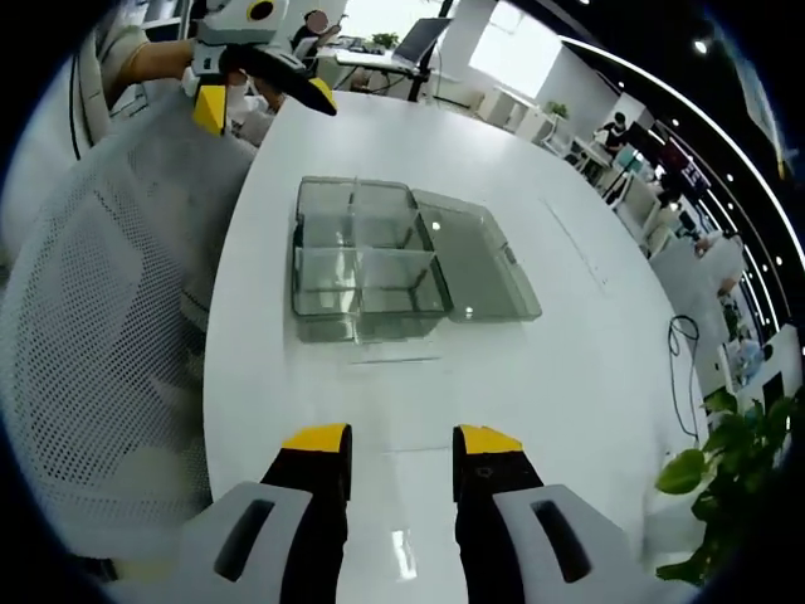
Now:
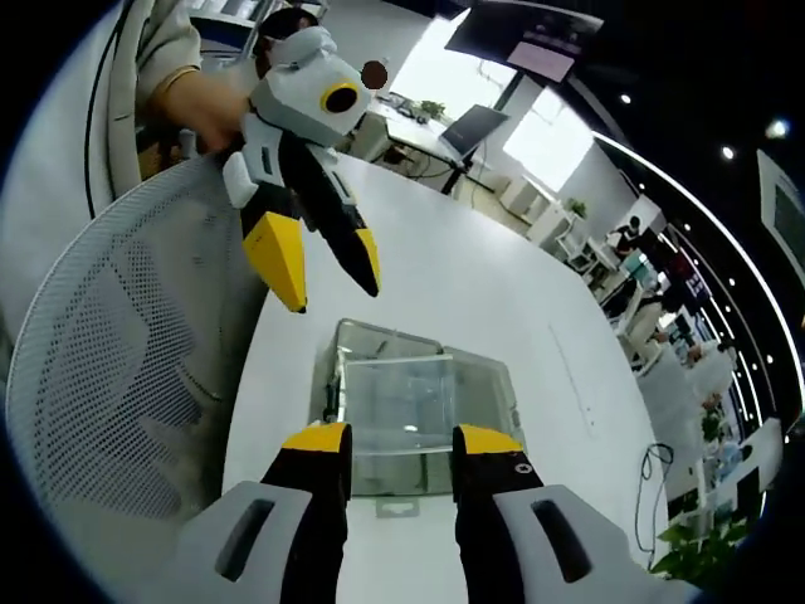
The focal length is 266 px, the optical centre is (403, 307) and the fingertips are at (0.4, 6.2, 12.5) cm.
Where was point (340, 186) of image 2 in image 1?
[288, 60]
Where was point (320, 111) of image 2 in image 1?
[248, 21]
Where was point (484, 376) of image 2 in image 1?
[467, 220]
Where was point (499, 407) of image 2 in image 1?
[489, 245]
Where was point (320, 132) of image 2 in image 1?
[256, 35]
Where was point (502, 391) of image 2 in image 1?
[490, 234]
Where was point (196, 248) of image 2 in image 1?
[176, 176]
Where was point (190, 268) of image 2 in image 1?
[172, 194]
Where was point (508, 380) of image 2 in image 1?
[495, 224]
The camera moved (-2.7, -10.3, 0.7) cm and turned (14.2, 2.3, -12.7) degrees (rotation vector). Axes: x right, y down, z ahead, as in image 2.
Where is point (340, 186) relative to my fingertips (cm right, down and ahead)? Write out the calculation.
In image 1: (288, 60)
Lens distortion: too large to triangulate
Depth ≈ 16.6 cm
Right of the camera ≈ -4.3 cm
Down from the camera ≈ -8.3 cm
Offset = (right, down, depth) − fingertips = (-4.3, -8.3, 16.6) − (0.4, 6.2, 12.5) = (-4.7, -14.5, 4.1) cm
If I closed now, would that point be between the fingertips? no
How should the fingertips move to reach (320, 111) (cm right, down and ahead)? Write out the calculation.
In image 1: (248, 21)
Lens distortion: too large to triangulate
Depth ≈ 13.6 cm
Right of the camera ≈ -5.6 cm
Down from the camera ≈ -13.2 cm
Offset = (right, down, depth) − fingertips = (-5.6, -13.2, 13.6) − (0.4, 6.2, 12.5) = (-6.0, -19.4, 1.1) cm
If I closed now, would that point be between the fingertips? no
